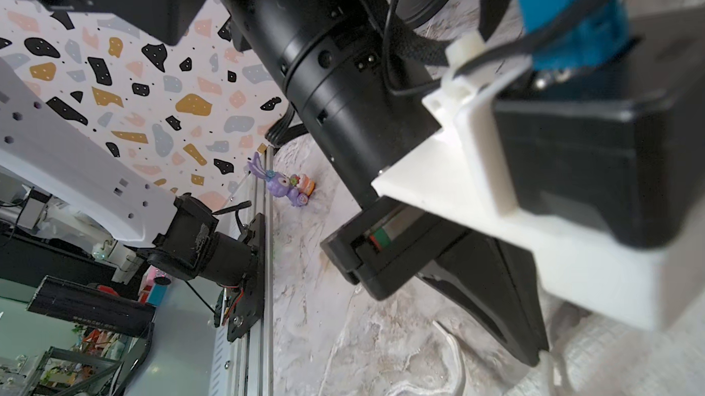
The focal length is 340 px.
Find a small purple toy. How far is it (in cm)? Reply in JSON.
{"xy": [293, 186], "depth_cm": 47.3}
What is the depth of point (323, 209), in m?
0.44
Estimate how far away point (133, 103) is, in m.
0.63
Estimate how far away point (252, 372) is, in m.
0.39
